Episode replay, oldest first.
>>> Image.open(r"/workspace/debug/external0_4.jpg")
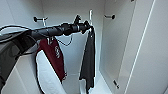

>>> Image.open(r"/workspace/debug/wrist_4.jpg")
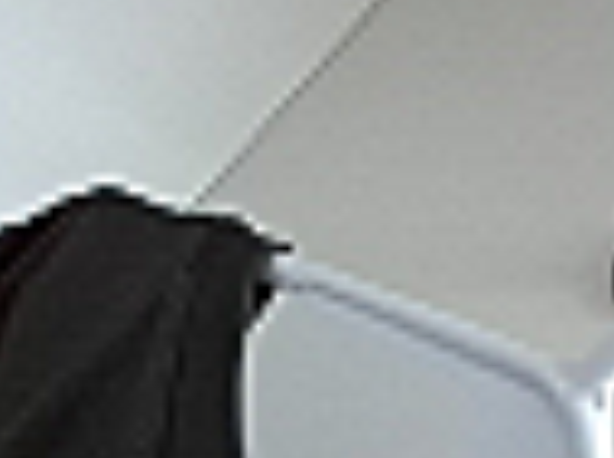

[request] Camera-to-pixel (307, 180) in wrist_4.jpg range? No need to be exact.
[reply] Somewhere near 0.43 meters.
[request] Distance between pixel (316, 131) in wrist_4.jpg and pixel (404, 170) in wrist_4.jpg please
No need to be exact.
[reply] About 0.05 meters apart.
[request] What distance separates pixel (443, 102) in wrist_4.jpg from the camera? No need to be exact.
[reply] Maybe 0.42 meters.
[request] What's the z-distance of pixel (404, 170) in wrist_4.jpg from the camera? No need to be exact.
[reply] Roughly 0.41 meters from the viewpoint.
